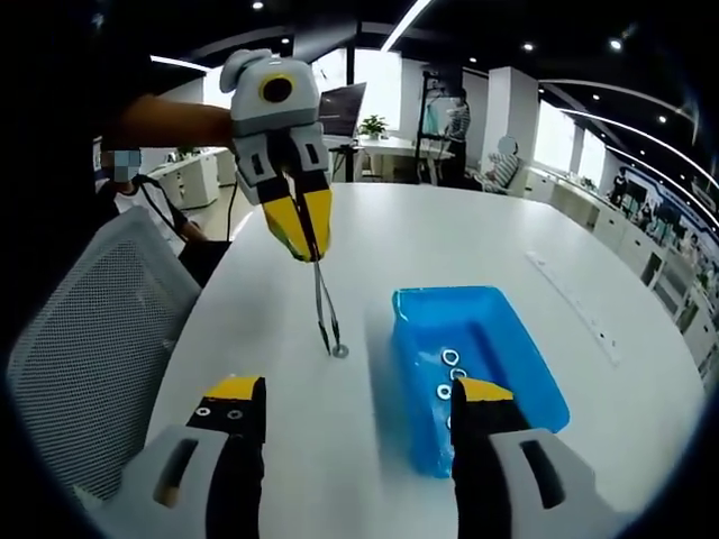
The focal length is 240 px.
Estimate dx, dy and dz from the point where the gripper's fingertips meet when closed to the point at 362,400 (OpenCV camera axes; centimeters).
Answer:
(-0.3, 4.6, 5.9)

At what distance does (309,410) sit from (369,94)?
4.49 metres

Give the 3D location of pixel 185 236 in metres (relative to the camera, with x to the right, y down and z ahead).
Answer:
(-0.727, -0.159, 0.783)

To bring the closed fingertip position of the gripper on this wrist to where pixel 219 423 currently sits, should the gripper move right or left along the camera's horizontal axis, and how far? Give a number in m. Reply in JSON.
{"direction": "left", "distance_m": 0.050}

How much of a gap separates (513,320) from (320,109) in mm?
1076

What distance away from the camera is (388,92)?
10.693ft

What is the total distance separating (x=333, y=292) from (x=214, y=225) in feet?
8.33

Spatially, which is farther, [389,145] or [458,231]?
[389,145]

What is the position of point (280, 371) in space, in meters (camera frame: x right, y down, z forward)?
(-0.076, 0.091, 0.202)

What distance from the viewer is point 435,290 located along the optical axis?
0.23 meters

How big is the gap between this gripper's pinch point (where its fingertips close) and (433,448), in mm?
61

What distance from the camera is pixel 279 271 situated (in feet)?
1.08

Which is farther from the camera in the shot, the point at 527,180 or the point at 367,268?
the point at 527,180

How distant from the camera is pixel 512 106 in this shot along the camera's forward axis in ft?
8.36

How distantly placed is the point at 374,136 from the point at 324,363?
317.4 centimetres

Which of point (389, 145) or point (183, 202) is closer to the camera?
point (389, 145)

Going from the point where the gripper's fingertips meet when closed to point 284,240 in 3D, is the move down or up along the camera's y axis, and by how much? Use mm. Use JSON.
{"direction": "up", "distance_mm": 84}

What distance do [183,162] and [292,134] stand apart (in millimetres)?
3500

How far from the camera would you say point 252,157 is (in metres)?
0.16

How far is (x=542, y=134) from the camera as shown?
3041mm

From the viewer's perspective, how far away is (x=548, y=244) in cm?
46.4

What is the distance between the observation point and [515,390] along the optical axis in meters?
0.17

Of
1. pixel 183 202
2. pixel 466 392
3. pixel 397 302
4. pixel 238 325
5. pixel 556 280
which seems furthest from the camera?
pixel 183 202

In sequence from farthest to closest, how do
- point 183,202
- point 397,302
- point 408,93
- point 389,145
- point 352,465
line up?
point 408,93 → point 183,202 → point 389,145 → point 397,302 → point 352,465

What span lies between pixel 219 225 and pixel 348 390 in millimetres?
2610

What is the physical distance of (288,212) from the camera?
0.15 meters

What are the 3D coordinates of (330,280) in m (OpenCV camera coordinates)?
(-0.041, 0.007, 0.318)
